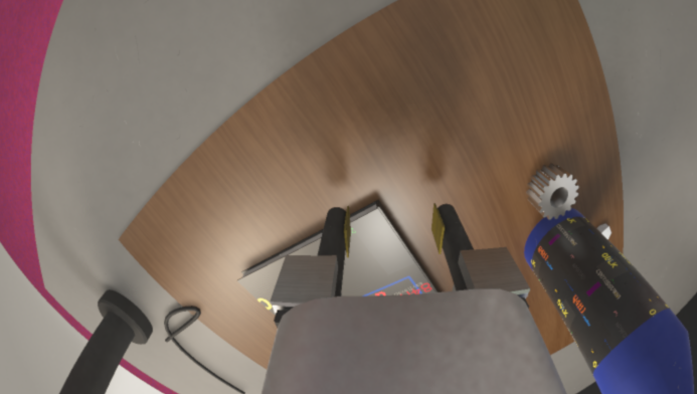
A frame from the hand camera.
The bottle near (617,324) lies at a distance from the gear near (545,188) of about 101 millimetres.
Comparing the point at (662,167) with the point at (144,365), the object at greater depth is the point at (144,365).
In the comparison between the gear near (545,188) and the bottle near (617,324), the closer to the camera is the bottle.
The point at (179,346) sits 308 millimetres from the camera.
